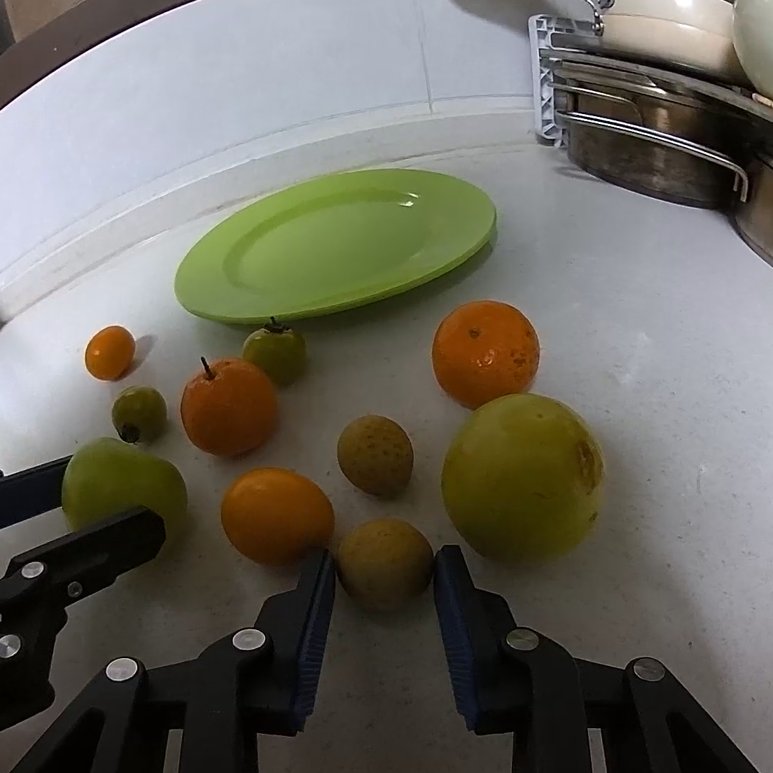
Operator: What's the minimum gripper opening that fits around the yellow-green fruit at pixel 383,555?
Robot: around 27 mm
Operator: How far is the large green fruit at pixel 523,467 away from the green plate at pixel 332,242?
Robot: around 233 mm
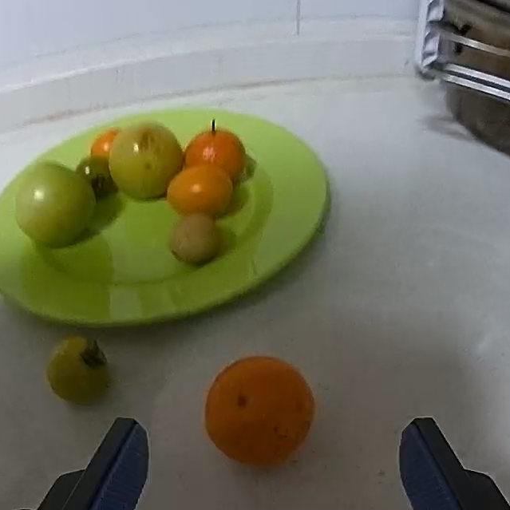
Operator: What's the minimum gripper opening that fits around the orange at pixel 259,408?
Robot: around 40 mm
Operator: How far is the orange at pixel 259,408 away from the small fruit at pixel 77,376?
Robot: around 83 mm
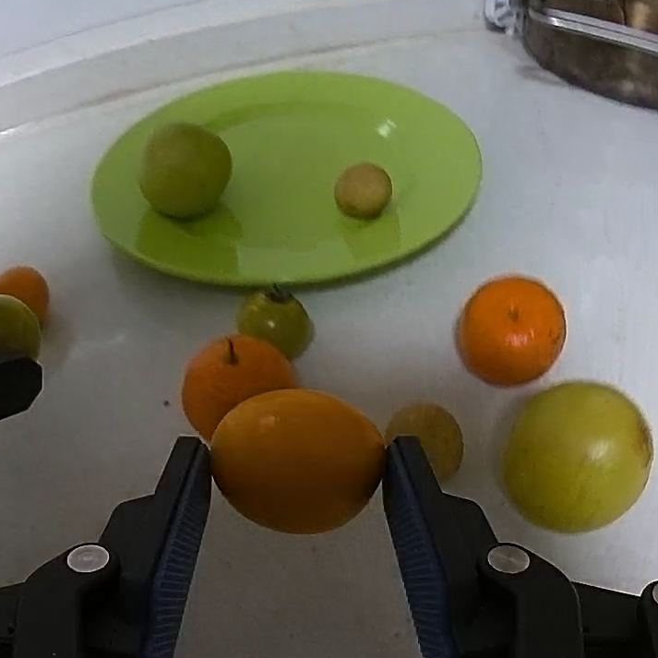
Operator: What's the minimum gripper opening that fits around the oval orange fruit at pixel 295,456?
Robot: around 34 mm
Operator: How far is the small green fruit at pixel 187,161 away from the oval orange fruit at pixel 295,456?
Robot: around 198 mm
